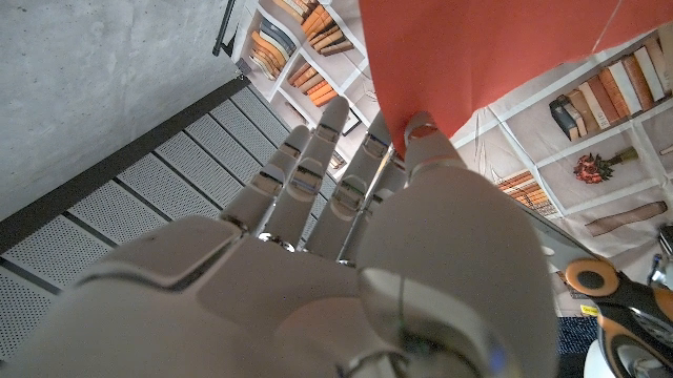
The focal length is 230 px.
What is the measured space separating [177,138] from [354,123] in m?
1.07

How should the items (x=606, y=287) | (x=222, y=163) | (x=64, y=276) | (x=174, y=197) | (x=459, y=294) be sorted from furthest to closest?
(x=222, y=163)
(x=174, y=197)
(x=64, y=276)
(x=606, y=287)
(x=459, y=294)

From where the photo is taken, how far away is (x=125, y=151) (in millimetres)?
1117

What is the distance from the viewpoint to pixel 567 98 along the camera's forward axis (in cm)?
55.0

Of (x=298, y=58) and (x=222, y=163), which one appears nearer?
(x=298, y=58)

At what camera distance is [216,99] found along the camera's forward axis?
150.6cm

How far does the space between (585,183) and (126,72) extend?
1.43 m

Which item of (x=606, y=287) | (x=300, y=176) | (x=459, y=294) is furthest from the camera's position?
(x=606, y=287)

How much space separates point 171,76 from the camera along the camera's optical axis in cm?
99.4

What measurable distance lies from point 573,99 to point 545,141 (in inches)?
4.09

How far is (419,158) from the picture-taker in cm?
9.2

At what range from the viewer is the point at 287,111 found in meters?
0.89

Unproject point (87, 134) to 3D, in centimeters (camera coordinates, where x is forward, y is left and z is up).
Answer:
(84.9, 91.8, 20.9)

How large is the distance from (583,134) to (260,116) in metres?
1.69

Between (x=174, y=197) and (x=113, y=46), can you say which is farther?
(x=174, y=197)

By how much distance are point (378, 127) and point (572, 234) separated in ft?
3.14

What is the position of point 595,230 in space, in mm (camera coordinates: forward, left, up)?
(712, -777, -94)

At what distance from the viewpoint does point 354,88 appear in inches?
28.90

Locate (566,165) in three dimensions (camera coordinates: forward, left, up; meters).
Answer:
(0.635, -0.613, 0.080)

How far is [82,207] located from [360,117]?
3.906 ft

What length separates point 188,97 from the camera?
1279mm

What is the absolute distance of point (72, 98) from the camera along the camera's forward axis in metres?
0.67

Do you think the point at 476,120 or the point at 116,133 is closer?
the point at 476,120
